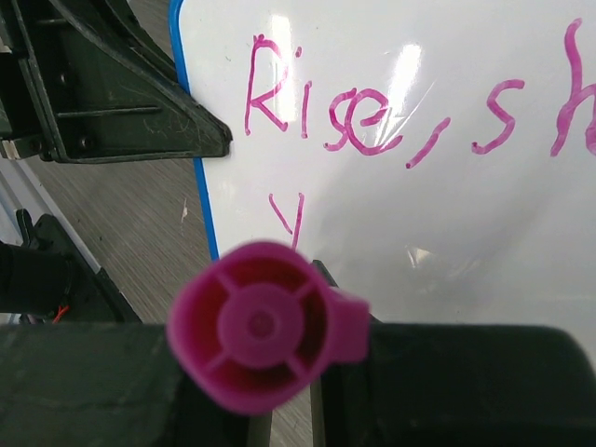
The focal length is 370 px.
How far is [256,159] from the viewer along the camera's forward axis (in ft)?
0.556

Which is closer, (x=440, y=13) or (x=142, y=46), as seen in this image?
(x=440, y=13)

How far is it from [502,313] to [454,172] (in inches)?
2.24

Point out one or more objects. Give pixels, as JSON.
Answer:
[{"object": "marker", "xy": [261, 326]}]

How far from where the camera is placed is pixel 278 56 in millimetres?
146

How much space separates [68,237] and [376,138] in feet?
1.261

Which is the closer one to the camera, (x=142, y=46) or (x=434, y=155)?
(x=434, y=155)

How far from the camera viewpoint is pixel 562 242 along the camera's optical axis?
0.388ft

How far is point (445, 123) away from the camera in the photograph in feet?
0.407

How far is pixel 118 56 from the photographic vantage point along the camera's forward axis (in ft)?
0.527

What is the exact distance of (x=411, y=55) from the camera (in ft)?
0.400

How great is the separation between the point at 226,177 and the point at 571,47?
141 millimetres

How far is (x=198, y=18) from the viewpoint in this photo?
0.157 m

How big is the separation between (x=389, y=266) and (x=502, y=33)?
0.091m

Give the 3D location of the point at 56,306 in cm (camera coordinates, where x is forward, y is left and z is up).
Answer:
(35.0, 23.5, -8.1)

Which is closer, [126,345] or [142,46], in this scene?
[126,345]

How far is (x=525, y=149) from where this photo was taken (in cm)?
11.5

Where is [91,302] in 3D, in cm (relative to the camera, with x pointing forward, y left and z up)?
(34.0, 19.6, -7.4)
